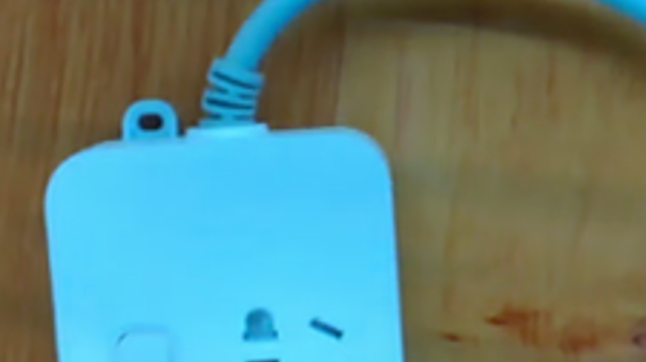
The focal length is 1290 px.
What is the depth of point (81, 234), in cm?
27.4
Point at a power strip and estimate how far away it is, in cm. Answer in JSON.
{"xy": [219, 225], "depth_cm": 27.5}
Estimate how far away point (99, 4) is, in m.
0.30
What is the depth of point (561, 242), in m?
0.30
